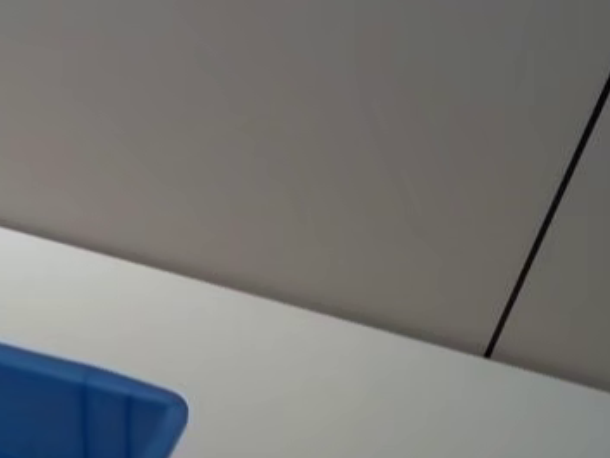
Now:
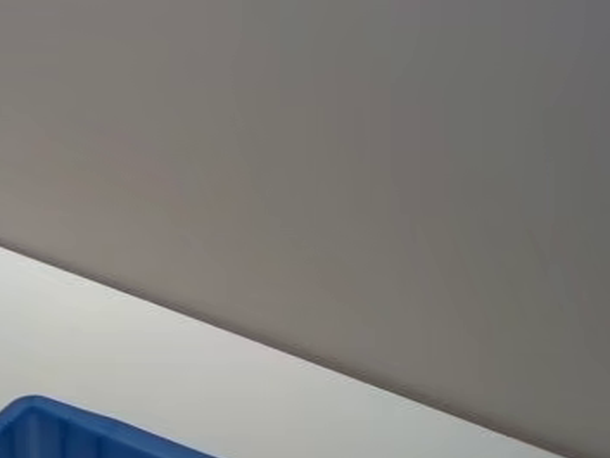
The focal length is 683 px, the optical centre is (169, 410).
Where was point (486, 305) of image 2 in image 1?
[334, 198]
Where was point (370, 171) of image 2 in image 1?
[210, 71]
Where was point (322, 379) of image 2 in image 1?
[190, 290]
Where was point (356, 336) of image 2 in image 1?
[219, 243]
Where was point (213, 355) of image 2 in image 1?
[81, 276]
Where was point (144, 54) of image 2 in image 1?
out of view
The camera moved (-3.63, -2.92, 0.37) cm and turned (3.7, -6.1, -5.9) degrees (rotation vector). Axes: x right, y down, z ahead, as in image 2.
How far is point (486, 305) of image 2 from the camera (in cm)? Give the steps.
In image 1: (334, 198)
Lens distortion: small
Without the rotation = (334, 198) rotated by (-3.7, 6.1, 5.9) degrees = (429, 261)
Parallax in x = 429 - 486 = -57 px
Pixels from centre = 429 - 169 = 260 px
Depth = (focal length * move right - pixels from centre * move ahead) / parallax = (683 * (-3.63) - 260 * 0.37) / (-57) = (-2479.29 - 96.2) / (-57) = -2575.49 / (-57) = 45.2 cm
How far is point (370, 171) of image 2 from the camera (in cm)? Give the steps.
In image 1: (210, 71)
Lens distortion: small
Without the rotation = (210, 71) rotated by (-3.7, 6.1, 5.9) degrees = (313, 129)
Parallax in x = 313 - 370 = -57 px
Pixels from centre = 313 - 169 = 144 px
Depth = (focal length * move right - pixels from centre * move ahead) / parallax = (683 * (-3.63) - 144 * 0.37) / (-57) = (-2479.29 - 53.28) / (-57) = -2532.57 / (-57) = 44.4 cm
